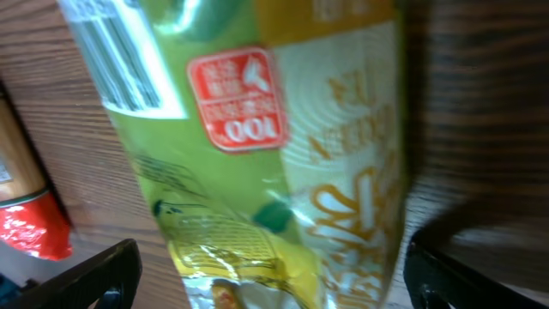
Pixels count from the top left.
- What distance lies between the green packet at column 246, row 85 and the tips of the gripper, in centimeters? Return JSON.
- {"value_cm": 6.3}
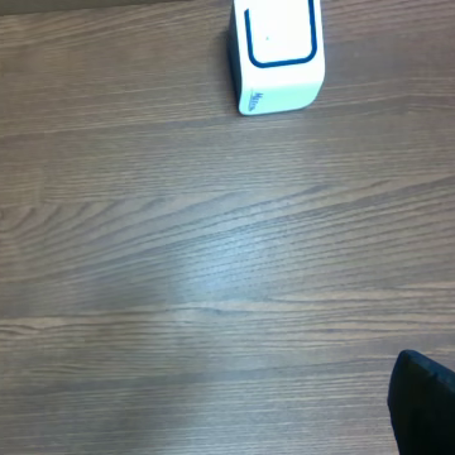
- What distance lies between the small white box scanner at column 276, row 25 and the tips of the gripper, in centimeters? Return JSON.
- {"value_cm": 42.7}
